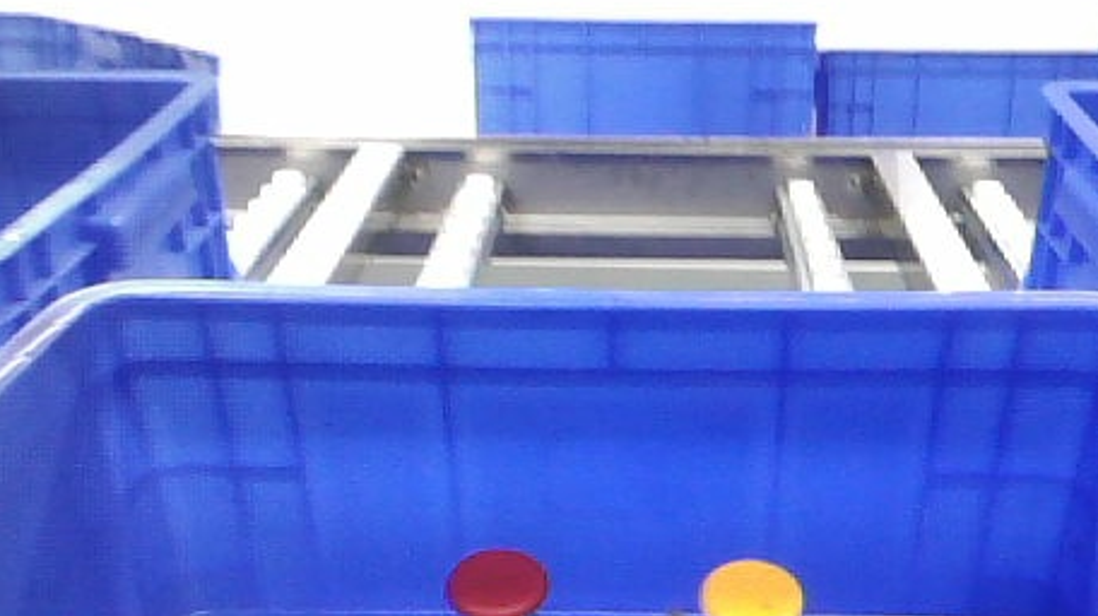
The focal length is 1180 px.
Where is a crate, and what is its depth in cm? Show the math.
Location: (564, 78)
Edge pixels: (477, 76), (811, 81)
Span in pixels = √((811 - 477)² + (81 - 76)²) = 334 px
Real span ≈ 39.0 cm
Distance from the camera = focal length · real span / span in pixels = 1180 · 39.0 / 334 = 137.8 cm
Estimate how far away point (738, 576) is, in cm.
44.1
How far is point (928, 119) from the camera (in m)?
1.664
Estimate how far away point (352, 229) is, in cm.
91.0
